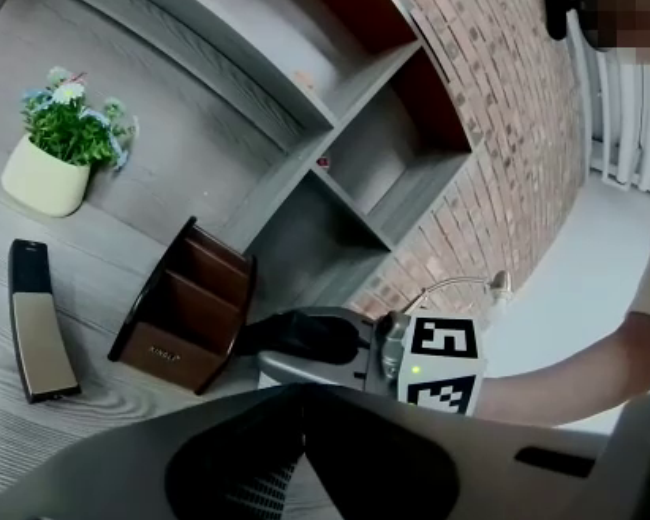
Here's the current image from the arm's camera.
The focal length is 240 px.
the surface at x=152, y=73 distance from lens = 10.3 in
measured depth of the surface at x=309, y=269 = 22.3 in
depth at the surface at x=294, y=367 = 7.3 in
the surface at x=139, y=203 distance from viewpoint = 13.5 in
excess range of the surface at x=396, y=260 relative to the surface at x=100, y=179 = 16.2 in
